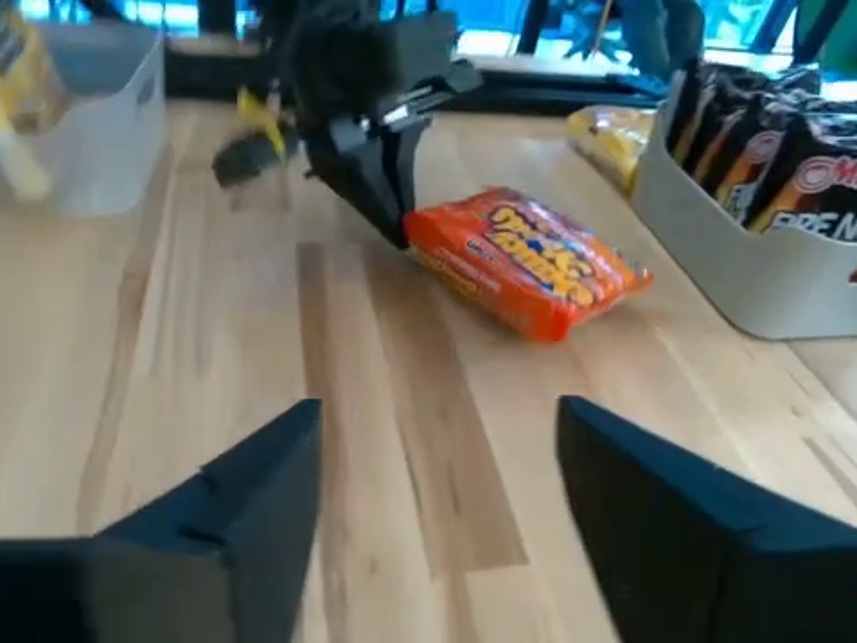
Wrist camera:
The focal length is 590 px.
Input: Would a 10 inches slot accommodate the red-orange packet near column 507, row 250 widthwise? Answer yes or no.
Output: yes
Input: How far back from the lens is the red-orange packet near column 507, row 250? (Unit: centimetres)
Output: 34.1 centimetres
